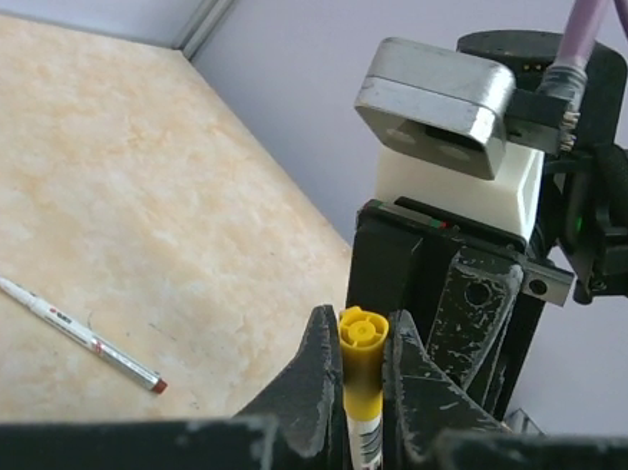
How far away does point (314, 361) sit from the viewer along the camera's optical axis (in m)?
0.103

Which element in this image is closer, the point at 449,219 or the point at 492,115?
the point at 492,115

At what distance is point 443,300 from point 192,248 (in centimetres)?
38.7

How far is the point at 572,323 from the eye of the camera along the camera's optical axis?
0.714 metres

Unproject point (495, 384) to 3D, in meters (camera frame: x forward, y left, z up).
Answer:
(0.206, -0.069, -0.057)

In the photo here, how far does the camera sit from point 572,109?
0.154 m

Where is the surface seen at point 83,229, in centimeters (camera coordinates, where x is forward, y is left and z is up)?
(45.9, 18.1, 0.4)

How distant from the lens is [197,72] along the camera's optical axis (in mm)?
826

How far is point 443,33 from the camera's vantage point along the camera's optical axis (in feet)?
2.355

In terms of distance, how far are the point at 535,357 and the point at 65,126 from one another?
2.069 feet

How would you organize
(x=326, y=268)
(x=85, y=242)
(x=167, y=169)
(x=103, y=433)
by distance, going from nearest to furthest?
(x=103, y=433) → (x=85, y=242) → (x=167, y=169) → (x=326, y=268)

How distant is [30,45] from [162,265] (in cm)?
28.4

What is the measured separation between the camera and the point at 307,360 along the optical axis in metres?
0.105

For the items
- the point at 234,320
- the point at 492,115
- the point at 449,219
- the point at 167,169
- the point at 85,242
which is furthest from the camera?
the point at 167,169

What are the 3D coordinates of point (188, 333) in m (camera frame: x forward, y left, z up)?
(0.454, 0.099, -0.078)

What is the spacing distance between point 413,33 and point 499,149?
62.2cm

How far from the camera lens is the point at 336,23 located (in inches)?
30.68

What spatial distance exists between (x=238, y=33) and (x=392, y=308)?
2.446 ft

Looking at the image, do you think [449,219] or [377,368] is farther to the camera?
[449,219]

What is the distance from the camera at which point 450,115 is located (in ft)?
0.496

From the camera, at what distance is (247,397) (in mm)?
447

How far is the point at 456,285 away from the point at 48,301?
0.310m

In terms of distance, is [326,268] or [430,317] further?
[326,268]
